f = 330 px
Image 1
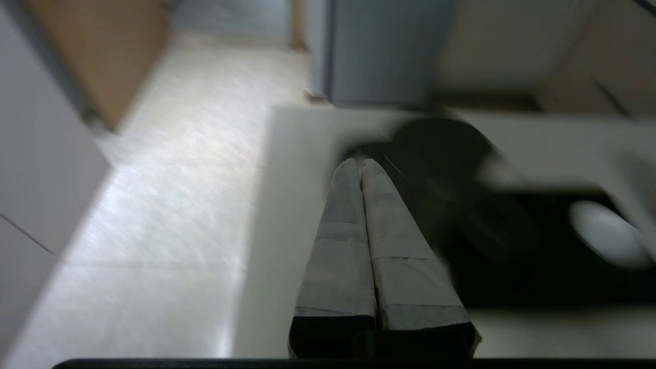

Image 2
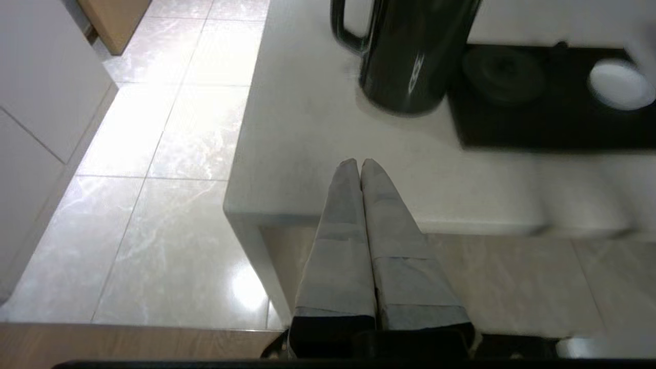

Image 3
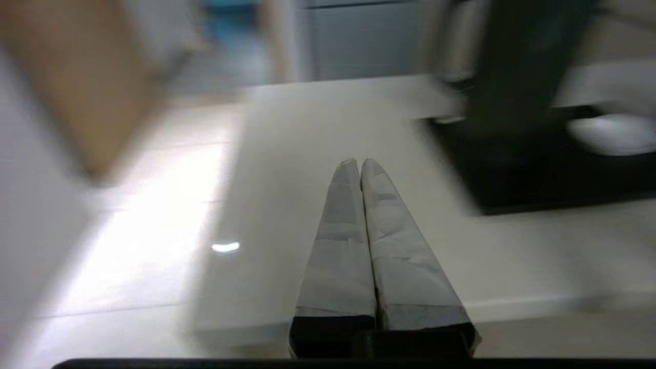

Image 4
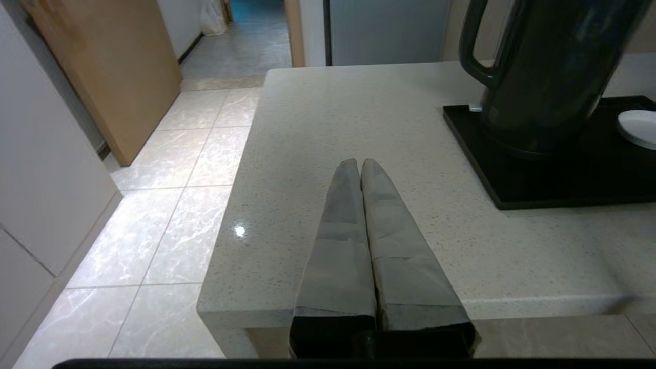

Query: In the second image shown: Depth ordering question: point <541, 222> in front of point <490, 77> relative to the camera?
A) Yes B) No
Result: A) Yes
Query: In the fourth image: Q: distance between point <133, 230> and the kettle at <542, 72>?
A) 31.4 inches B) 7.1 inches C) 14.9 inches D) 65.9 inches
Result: D) 65.9 inches
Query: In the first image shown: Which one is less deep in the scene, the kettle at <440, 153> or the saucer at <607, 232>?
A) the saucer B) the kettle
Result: B) the kettle
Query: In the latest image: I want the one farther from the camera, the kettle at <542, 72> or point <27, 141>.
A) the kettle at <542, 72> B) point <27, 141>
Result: B) point <27, 141>
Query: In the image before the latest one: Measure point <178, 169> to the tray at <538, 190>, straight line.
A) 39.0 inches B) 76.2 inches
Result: B) 76.2 inches
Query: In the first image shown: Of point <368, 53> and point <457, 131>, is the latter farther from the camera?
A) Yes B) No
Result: B) No
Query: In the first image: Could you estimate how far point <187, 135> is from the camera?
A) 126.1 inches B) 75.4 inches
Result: B) 75.4 inches
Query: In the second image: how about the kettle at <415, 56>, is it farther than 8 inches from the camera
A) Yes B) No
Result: A) Yes
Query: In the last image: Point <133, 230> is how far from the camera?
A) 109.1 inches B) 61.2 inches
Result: B) 61.2 inches
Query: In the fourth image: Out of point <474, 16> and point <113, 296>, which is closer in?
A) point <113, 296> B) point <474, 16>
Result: B) point <474, 16>
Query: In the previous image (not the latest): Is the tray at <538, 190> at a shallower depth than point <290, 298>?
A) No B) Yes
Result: A) No
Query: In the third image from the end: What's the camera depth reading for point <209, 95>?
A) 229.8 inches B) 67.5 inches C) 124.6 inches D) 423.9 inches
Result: B) 67.5 inches
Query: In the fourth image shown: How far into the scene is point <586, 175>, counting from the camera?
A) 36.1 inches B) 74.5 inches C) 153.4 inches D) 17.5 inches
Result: D) 17.5 inches
